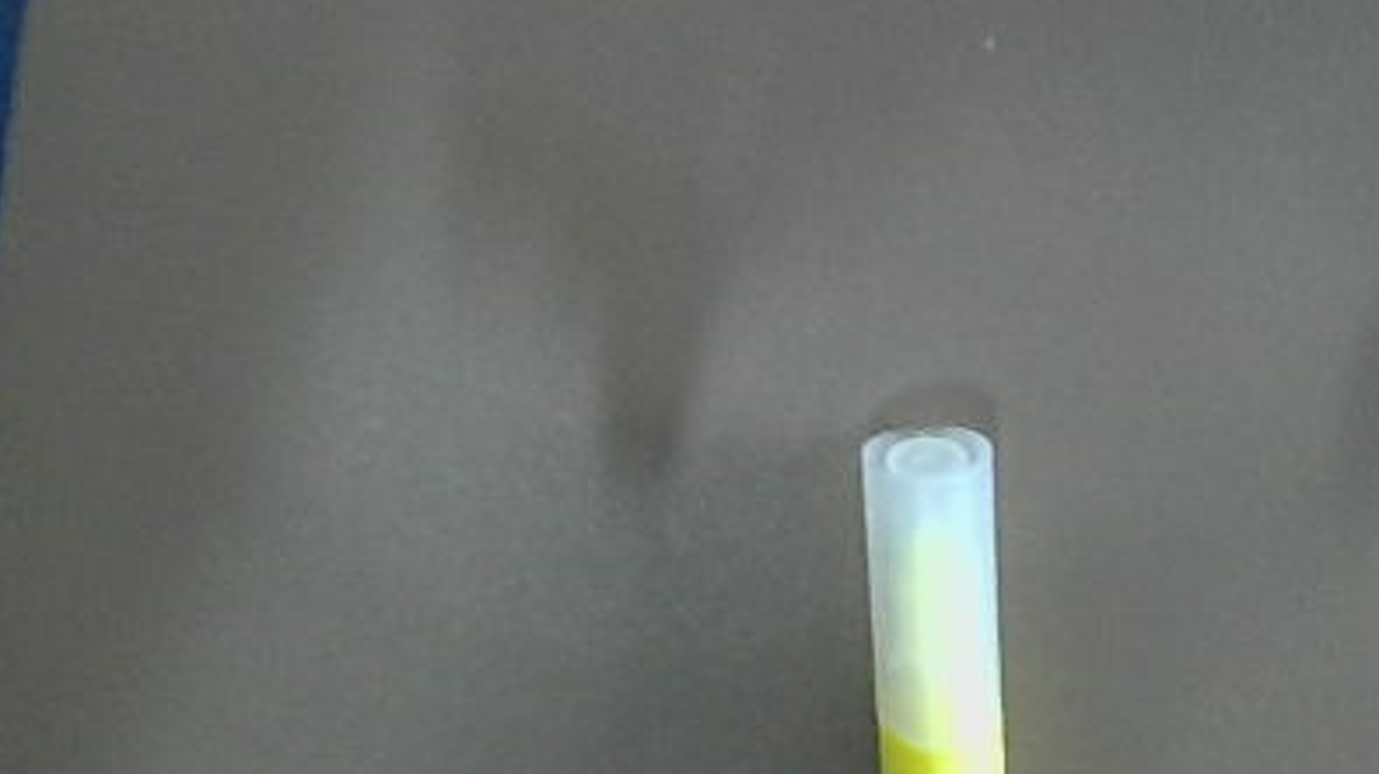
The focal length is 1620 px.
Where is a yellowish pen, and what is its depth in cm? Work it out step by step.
Pixel: (932, 478)
Opposite edges: (881, 719), (1000, 714)
Apparent size = √((1000 - 881)² + (719 - 714)²) = 119 px
True size ≈ 1.5 cm
Distance = focal length × true size / apparent size = 1620 × 1.5 / 119 = 20.4 cm
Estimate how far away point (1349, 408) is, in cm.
19.9
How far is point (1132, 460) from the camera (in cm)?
20.1
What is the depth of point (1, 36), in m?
0.194
